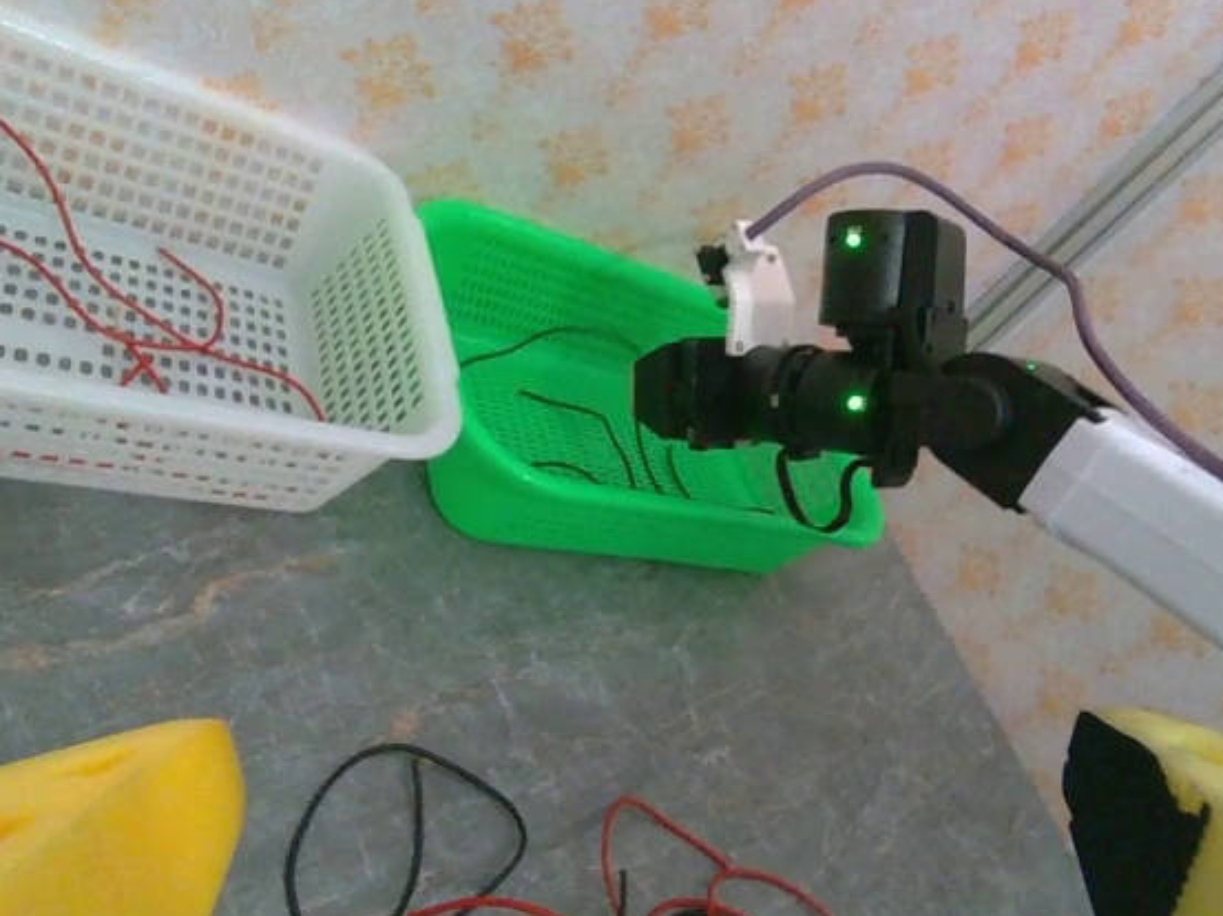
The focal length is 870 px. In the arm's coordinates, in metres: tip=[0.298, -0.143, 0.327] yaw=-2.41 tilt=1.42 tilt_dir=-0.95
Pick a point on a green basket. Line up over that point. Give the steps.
Green basket: at (538, 474)
Going straight down, the gripper lands: below the image
Gap right in the image ≈ 0.072 m
Gap up in the image ≈ 0.308 m
Image right, in the arm's axes = (cos(yaw), sin(yaw)) = (cos(-2.41), sin(-2.41)) = (-0.744, -0.668)
Image up, in the arm's axes = (-sin(yaw), cos(yaw)) = (0.668, -0.744)
Move = gap right × image right + gap up × image up = 0.072 × (-0.744, -0.668) + 0.308 × (0.668, -0.744) = (0.152, -0.277) m
Goal = tip + move = (0.298, -0.143) + (0.152, -0.277) = (0.450, -0.420) m
Distance to move = √(0.152² + (-0.277)²) = 0.316 m
Lined up before the move (within 0.02 m)? 0.316 ≥ 0.02, so no
